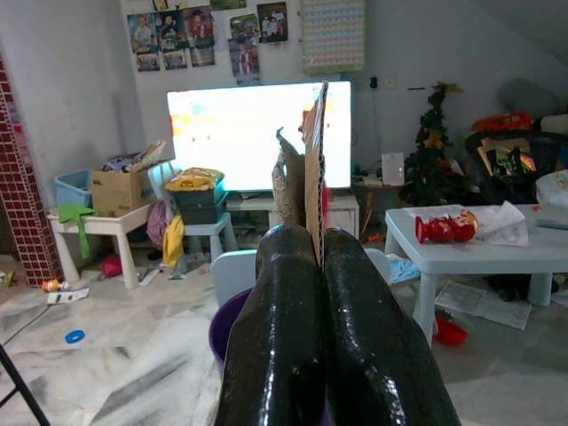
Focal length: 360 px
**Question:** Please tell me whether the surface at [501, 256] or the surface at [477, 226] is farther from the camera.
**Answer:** The surface at [477, 226]

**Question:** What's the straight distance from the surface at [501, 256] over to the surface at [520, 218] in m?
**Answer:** 0.232 m

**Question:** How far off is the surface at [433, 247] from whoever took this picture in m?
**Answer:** 1.119 m

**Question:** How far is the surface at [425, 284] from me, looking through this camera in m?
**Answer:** 1.075 m

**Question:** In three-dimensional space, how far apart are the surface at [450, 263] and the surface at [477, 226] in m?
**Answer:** 0.276 m

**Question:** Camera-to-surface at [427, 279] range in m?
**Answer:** 1.068 m

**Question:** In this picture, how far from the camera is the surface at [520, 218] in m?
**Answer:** 1.181 m

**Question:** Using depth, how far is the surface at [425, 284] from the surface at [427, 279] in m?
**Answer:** 0.019 m

